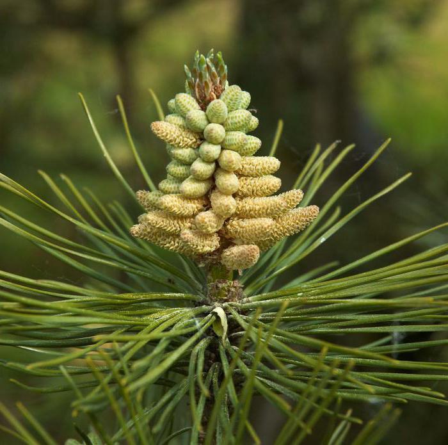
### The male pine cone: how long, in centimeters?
5.4

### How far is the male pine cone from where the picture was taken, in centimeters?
21.5

